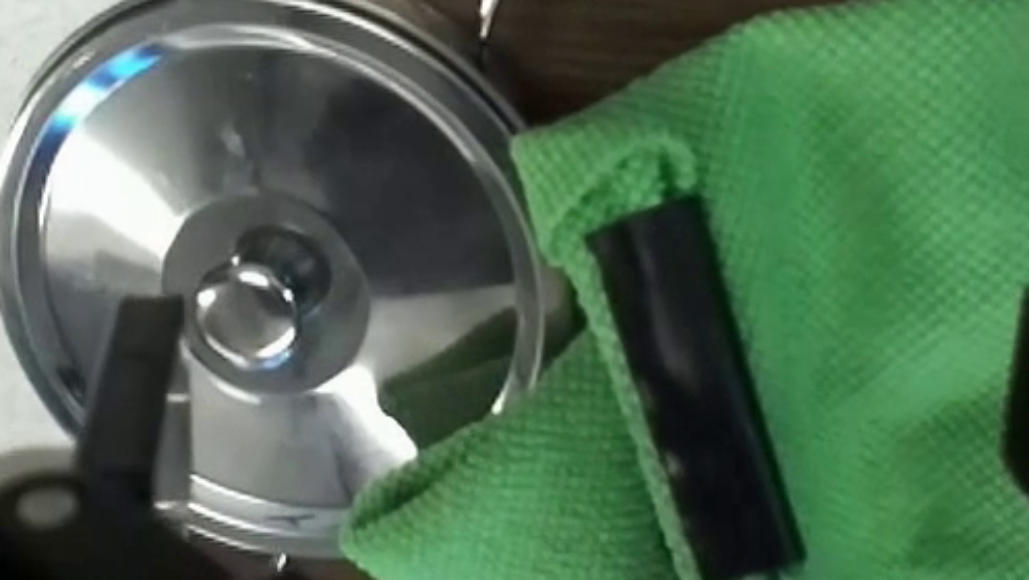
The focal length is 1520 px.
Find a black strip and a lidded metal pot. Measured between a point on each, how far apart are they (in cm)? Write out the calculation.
Black strip: pixel (696, 394), depth ≈ 21.3 cm
Lidded metal pot: pixel (290, 233), depth ≈ 26.3 cm
Offset across the image ≈ 6.3 cm
Depth offset = 26.3 - 21.3 = 5.0 cm
Total distance = sqrt(offset across the image^2 + depth offset^2) = sqrt(6.3^2 + 5.0^2) = 8.0 cm
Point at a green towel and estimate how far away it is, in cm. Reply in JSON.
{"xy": [920, 201], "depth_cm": 20.9}
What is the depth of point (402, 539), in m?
0.24
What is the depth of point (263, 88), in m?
0.25
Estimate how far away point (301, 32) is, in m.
0.25
